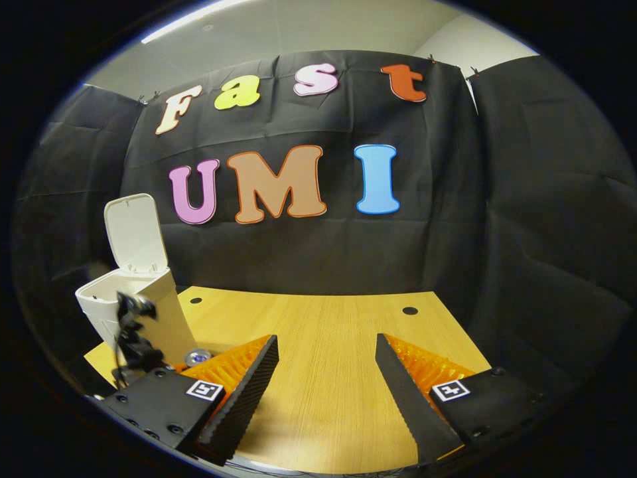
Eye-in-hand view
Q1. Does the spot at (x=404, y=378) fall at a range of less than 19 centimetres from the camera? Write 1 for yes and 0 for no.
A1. 1

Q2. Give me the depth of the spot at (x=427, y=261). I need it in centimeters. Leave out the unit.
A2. 75.6

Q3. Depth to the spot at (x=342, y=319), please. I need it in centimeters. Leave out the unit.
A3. 63.3

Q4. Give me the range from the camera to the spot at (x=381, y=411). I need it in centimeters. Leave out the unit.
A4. 26.4

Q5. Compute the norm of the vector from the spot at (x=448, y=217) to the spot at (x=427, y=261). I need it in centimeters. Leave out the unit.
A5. 21.2

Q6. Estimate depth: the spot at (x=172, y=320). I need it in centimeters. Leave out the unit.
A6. 33.3

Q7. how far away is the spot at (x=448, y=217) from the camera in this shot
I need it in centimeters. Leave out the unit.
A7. 71.7

